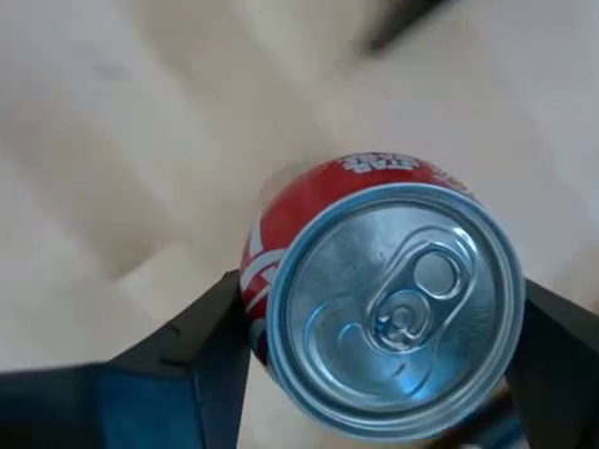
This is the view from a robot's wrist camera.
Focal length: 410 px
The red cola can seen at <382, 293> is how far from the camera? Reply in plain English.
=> 3.2 inches or so.
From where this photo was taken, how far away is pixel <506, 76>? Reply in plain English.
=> Depth: 8.2 inches.
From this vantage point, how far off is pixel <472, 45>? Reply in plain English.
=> Estimated at 8.1 inches.
